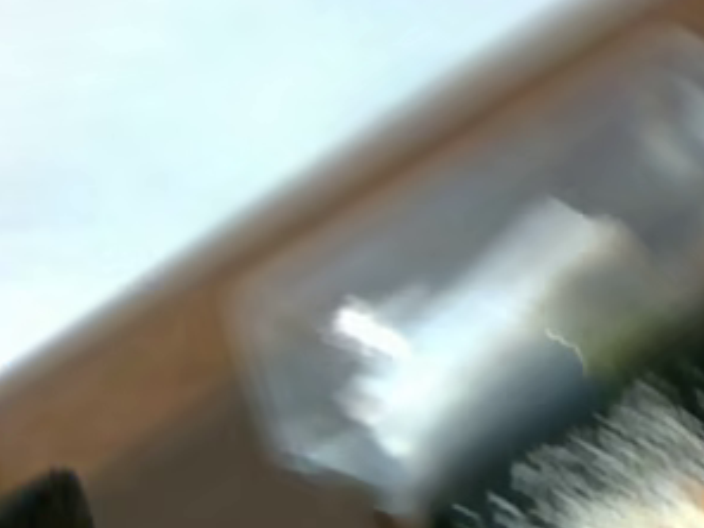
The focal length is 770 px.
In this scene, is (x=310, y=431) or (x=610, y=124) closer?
(x=310, y=431)

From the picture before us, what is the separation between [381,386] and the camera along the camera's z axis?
507 mm

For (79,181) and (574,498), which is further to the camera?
(79,181)

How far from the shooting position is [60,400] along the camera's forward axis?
659mm

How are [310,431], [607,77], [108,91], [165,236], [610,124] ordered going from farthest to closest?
1. [165,236]
2. [607,77]
3. [108,91]
4. [610,124]
5. [310,431]

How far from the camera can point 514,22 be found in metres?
0.600

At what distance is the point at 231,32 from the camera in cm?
53.4

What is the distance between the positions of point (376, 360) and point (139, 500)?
0.201 meters

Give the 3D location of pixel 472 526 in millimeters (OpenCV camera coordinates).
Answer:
(71, 155, 450)

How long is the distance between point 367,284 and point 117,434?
244 millimetres

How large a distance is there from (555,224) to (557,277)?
0.043m

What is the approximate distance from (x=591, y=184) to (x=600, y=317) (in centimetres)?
12.0

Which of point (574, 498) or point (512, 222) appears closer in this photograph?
point (574, 498)

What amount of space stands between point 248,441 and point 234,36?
0.913ft

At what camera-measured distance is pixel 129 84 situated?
539 millimetres

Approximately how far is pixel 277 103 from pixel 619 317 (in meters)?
0.300

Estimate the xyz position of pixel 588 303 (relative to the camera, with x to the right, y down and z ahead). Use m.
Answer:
(0.147, 0.025, 0.465)

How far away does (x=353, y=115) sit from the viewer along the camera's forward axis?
0.613m

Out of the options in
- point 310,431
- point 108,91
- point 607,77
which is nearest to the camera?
point 310,431

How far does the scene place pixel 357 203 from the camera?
62.4 cm

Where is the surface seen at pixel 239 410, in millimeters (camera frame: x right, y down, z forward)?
(-79, 105, 571)

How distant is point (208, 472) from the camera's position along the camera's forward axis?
0.557m

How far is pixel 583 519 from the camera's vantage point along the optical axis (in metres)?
0.422
